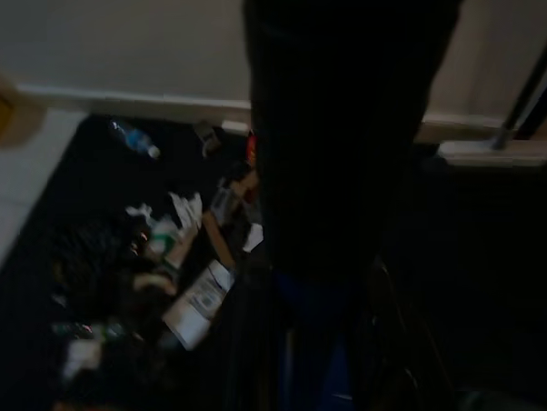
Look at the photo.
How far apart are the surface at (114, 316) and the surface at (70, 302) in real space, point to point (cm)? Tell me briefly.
Around 9.0 cm.
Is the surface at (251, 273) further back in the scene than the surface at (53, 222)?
no
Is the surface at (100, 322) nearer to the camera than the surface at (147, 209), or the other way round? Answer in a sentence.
I'd say the surface at (100, 322).
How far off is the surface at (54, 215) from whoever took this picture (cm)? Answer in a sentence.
Its depth is about 90.6 cm.
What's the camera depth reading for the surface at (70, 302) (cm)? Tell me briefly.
72.5 cm or so.
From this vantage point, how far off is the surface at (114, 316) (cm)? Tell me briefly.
Looks like 73.0 cm.
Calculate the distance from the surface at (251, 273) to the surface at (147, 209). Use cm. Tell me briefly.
~83.3 cm
